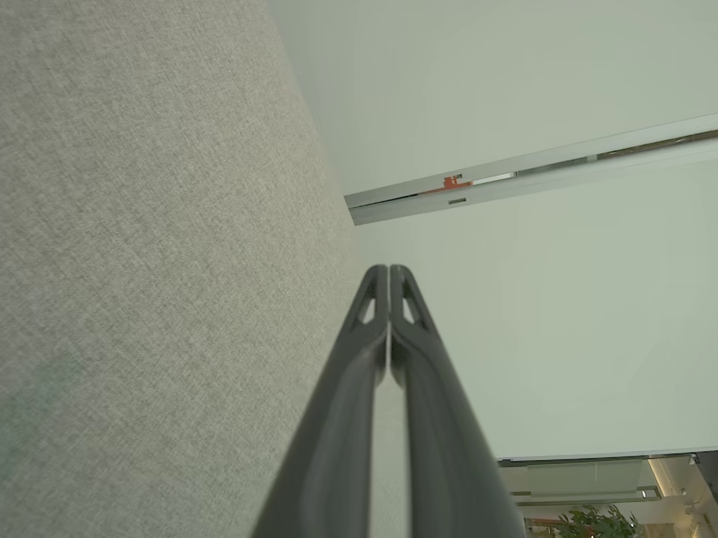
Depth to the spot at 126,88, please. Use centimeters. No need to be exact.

17 centimeters

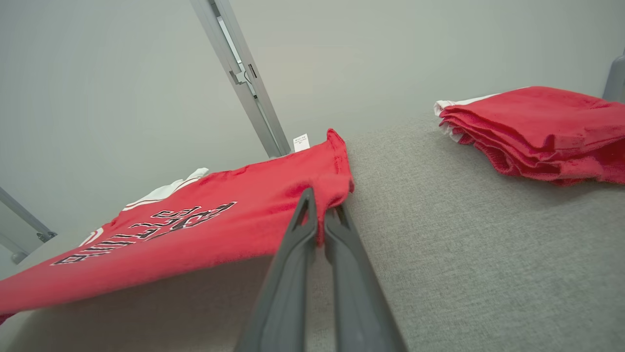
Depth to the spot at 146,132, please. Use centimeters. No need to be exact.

70 centimeters

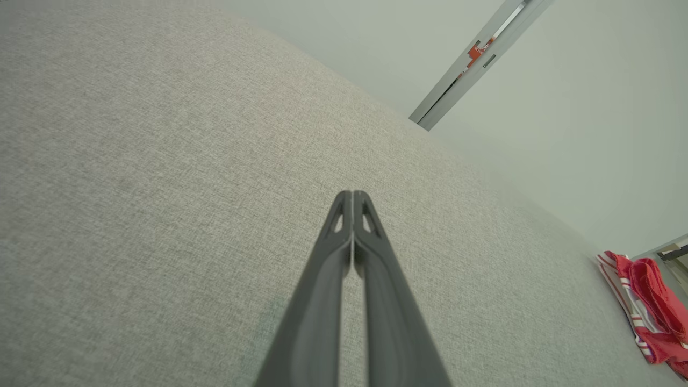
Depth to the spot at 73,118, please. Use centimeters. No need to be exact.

15 centimeters

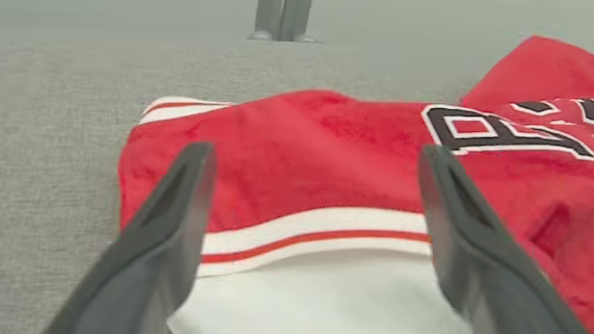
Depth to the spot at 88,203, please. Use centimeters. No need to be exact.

23 centimeters

